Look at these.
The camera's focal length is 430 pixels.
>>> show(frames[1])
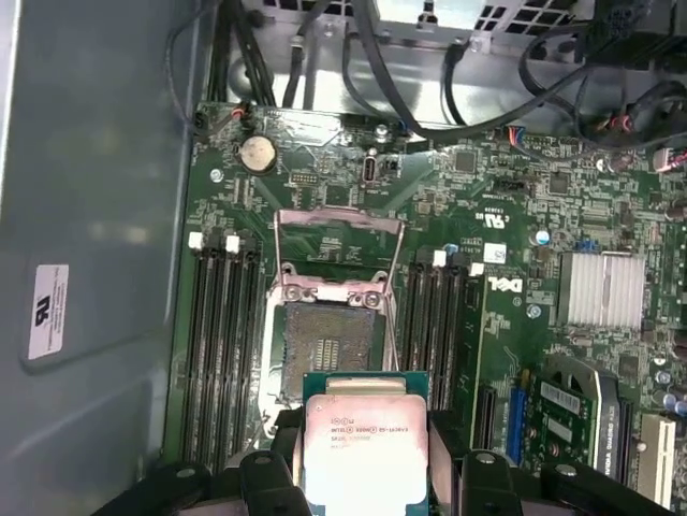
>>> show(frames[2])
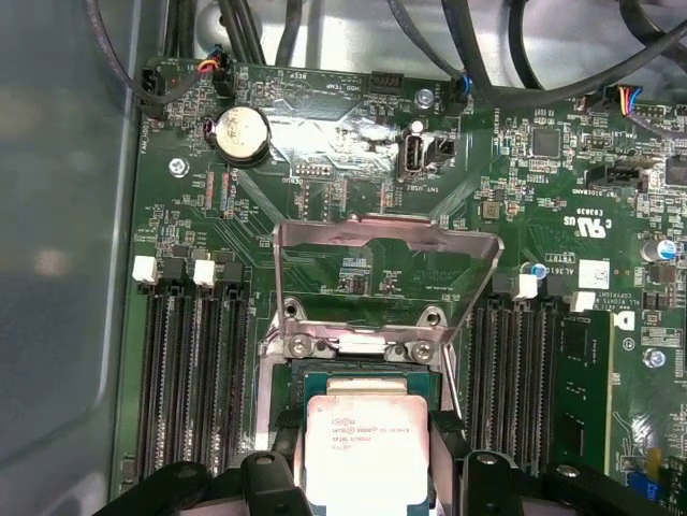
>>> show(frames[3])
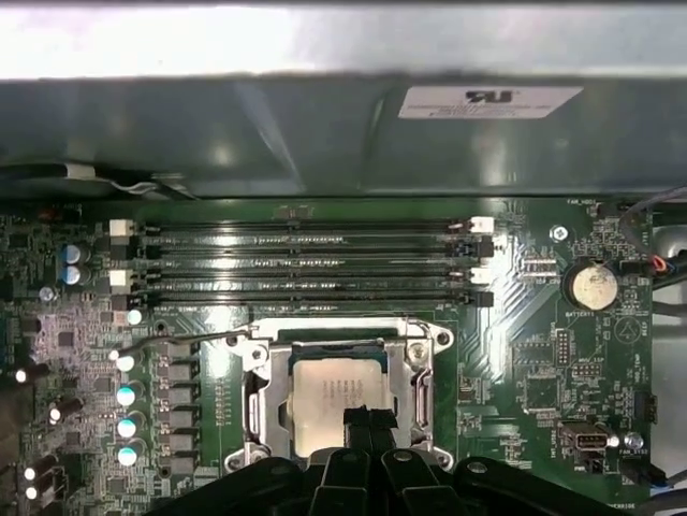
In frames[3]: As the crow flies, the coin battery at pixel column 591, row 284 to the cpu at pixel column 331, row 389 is 5in.
